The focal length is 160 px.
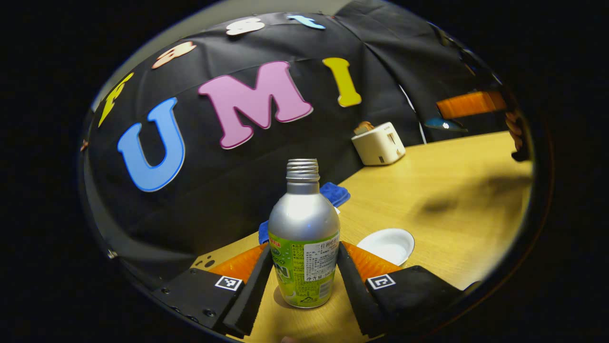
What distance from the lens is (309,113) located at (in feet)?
1.698

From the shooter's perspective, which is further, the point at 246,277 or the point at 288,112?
the point at 288,112

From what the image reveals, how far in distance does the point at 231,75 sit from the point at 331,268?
63.1cm

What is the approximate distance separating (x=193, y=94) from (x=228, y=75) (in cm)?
14.8

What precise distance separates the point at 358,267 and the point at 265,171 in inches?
17.46

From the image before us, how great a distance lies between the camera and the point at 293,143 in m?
0.514

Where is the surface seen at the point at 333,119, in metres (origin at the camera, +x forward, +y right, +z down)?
(0.568, 0.119, -0.248)

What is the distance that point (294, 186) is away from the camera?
0.111 m

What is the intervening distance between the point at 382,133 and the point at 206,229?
738 mm

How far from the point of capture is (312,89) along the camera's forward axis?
1.670 feet

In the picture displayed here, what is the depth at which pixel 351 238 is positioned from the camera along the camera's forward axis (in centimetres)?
24.8

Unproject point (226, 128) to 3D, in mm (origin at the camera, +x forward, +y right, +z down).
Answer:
(410, -241, -160)

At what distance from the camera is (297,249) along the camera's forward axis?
3.72 inches

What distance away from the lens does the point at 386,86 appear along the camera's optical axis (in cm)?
51.2

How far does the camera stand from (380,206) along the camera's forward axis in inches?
12.03

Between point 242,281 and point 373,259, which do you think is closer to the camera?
point 242,281

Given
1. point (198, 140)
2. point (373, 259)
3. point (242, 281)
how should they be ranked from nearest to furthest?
point (242, 281) < point (373, 259) < point (198, 140)
